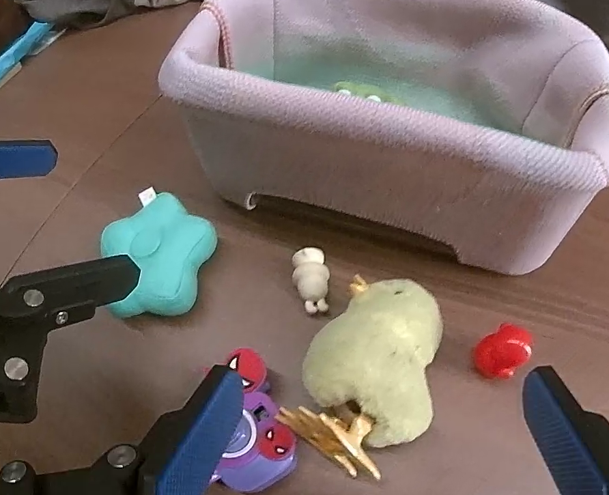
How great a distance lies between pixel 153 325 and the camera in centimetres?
22.8

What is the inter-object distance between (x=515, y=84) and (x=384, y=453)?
0.221m

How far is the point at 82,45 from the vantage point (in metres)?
0.493

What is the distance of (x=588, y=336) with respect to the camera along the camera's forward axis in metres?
0.192

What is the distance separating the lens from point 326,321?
0.218m

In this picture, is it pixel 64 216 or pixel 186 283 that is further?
pixel 64 216

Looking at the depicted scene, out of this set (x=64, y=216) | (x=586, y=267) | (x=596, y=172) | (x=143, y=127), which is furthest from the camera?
(x=143, y=127)

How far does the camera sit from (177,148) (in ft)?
1.037

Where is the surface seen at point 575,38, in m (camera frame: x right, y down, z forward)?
(0.148, -0.123, 0.182)

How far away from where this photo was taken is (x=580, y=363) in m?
0.184

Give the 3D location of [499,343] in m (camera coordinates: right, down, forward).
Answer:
(0.086, 0.044, 0.171)

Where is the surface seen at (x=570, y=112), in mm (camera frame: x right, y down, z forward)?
(130, -70, 172)

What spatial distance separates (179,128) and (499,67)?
0.248 m

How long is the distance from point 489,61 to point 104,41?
1.635 feet

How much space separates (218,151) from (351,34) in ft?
0.405

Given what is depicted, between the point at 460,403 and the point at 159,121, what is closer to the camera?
the point at 460,403

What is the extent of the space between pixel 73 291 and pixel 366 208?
5.65 inches

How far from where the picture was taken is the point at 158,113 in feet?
1.147

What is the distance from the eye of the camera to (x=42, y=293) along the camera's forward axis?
0.114m

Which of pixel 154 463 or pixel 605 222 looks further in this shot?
pixel 605 222

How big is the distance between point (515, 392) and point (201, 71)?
0.713ft

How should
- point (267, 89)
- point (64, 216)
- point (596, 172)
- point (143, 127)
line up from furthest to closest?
point (143, 127) > point (64, 216) > point (267, 89) > point (596, 172)

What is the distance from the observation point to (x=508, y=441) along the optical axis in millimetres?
168
